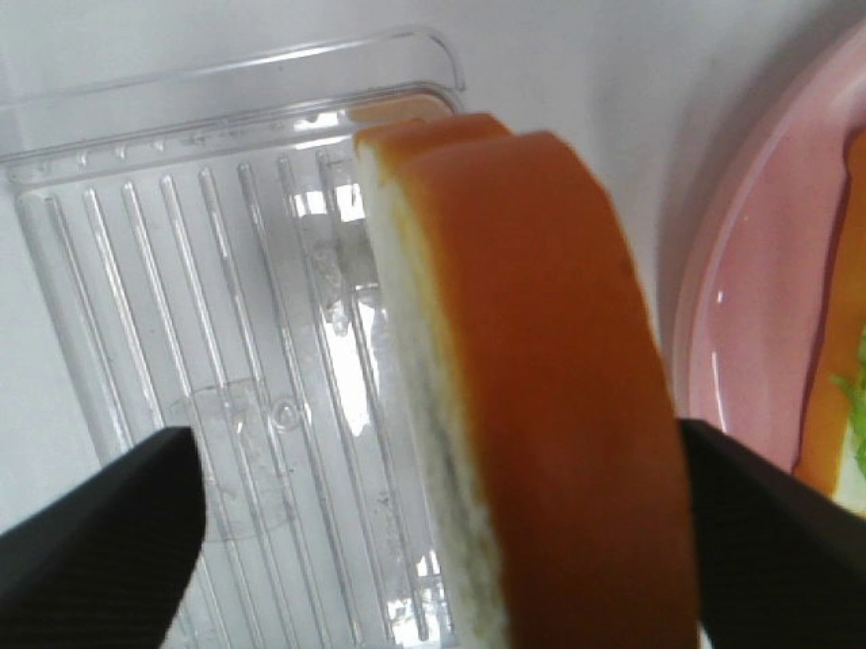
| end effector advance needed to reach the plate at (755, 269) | 81 millimeters |
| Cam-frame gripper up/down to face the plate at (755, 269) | up |
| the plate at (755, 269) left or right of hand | right |
